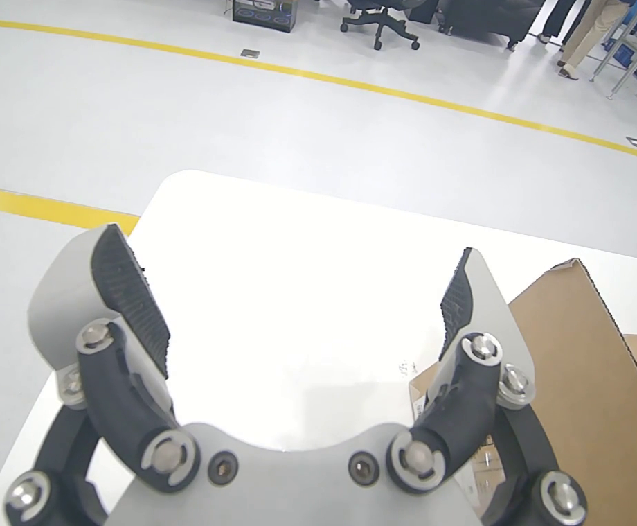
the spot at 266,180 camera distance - 1.43 m
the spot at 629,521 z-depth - 0.15 m
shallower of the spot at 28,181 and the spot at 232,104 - The spot at 28,181
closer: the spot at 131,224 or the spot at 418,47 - The spot at 131,224
